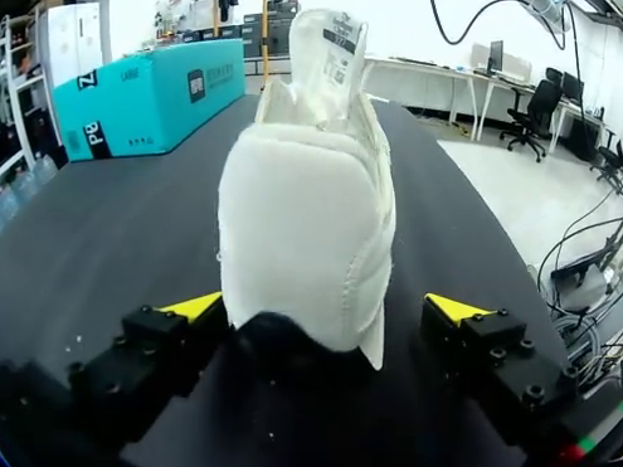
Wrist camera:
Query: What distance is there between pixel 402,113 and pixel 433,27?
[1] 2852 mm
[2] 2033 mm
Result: [1]
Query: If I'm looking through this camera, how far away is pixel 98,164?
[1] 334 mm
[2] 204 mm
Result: [1]
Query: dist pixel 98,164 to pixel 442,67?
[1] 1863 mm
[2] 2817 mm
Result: [2]
